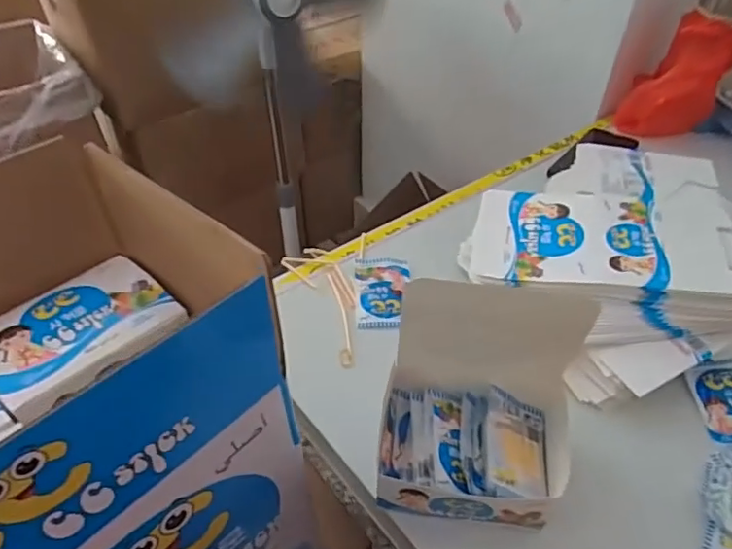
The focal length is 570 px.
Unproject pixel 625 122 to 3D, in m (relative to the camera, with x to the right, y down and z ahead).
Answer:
(0.407, -0.231, 0.909)

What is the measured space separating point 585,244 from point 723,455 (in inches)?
9.37

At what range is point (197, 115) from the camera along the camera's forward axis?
106.3 cm

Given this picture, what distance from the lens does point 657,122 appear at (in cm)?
87.9

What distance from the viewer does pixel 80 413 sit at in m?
0.277

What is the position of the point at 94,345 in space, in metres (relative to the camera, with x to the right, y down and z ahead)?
(-0.205, 0.056, 0.432)

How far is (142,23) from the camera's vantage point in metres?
0.999

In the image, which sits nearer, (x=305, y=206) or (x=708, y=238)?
(x=708, y=238)

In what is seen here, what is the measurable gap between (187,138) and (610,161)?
0.739 meters

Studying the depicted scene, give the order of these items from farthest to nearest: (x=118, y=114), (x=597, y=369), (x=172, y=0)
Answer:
(x=118, y=114) > (x=172, y=0) > (x=597, y=369)

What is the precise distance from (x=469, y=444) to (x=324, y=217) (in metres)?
1.216

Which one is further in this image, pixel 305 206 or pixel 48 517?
pixel 305 206

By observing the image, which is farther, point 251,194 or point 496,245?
point 251,194

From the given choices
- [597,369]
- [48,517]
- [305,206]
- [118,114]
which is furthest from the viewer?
[305,206]

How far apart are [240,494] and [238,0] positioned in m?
0.849

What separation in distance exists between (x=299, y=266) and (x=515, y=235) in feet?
0.824

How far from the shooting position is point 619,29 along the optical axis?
2.812 ft

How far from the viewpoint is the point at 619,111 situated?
0.910m

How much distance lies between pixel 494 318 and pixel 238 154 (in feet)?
2.698

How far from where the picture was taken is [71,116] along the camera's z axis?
3.342ft

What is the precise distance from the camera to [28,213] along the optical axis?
1.551ft

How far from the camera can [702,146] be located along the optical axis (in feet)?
2.941

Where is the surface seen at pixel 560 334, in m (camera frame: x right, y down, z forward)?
(0.146, 0.047, 0.419)
